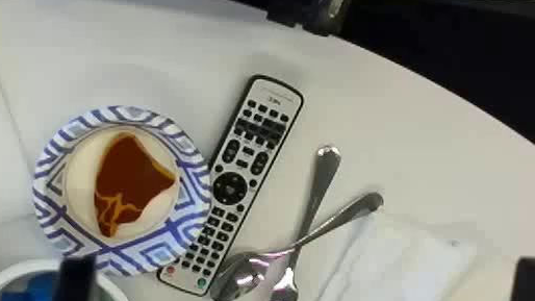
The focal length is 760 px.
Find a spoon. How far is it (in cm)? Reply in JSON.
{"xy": [241, 273], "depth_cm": 70.8}
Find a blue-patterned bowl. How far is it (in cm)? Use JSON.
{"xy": [135, 255], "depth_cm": 66.7}
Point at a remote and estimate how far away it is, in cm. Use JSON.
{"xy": [270, 104], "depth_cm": 64.2}
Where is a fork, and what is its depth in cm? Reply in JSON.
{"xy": [283, 297], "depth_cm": 72.6}
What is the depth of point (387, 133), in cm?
67.9
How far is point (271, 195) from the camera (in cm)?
69.1
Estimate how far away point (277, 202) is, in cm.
69.4
